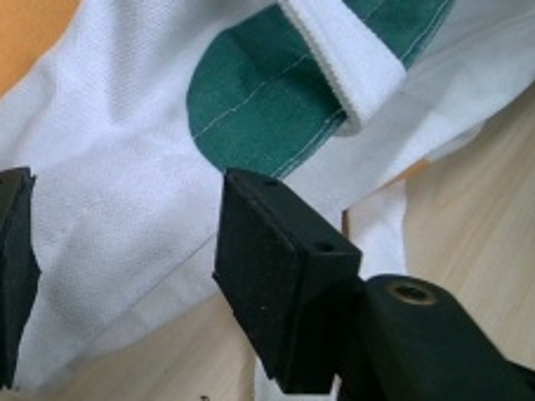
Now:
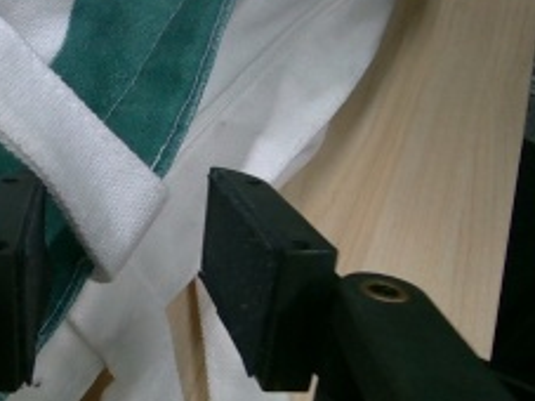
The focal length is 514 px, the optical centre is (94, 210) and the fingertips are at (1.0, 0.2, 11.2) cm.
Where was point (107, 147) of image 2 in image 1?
[358, 32]
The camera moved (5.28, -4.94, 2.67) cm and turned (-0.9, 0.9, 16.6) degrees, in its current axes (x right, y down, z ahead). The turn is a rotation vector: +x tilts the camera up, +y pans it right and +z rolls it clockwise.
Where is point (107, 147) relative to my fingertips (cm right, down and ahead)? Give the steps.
In image 1: (358, 32)
Lens distortion: small
Without the rotation = (358, 32) rotated by (0.9, -0.9, -16.6) degrees = (287, -43)
Disparity in y = -43 − 147 = -190 px
Pixels from centre = -43 − 210 = -253 px
Depth = (focal length × move down − pixels from centre × move ahead) ÷ disparity = (514 × (-4.94) − (-253) × 2.67) ÷ (-190) = (-2539.16 − (-675.51)) ÷ (-190) = -1863.65 ÷ (-190) = 9.8 cm
Right of the camera = (x − centre x) × depth ÷ focal length = (107 − 94) × 9.8 ÷ 514 = 0.2 cm
Down from the camera = (y − centre y) × depth ÷ focal length = (147 − 210) × 9.8 ÷ 514 = -1.2 cm
From the fingertips = (right, down, depth) − fingertips = (0.2, -1.2, 9.8) − (1.0, 0.2, 11.2) = (-0.8, -1.4, -1.4) cm
Would closing now pinch that exact spot? maybe
